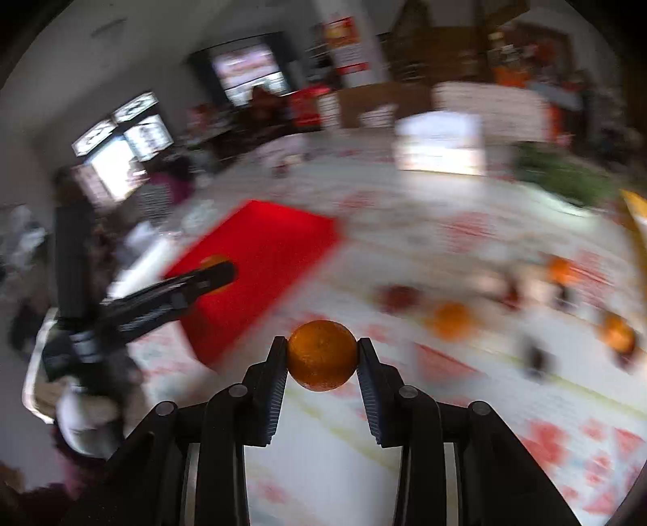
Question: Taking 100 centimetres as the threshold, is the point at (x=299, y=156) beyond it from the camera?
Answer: No.

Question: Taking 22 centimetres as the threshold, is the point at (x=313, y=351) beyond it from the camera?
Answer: No.

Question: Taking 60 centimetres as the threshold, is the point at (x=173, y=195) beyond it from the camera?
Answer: Yes.

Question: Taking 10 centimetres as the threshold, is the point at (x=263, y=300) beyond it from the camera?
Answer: Yes.

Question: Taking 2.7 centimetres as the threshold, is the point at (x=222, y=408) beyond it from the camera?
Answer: Yes.

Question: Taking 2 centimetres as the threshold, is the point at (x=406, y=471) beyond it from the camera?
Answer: Yes.

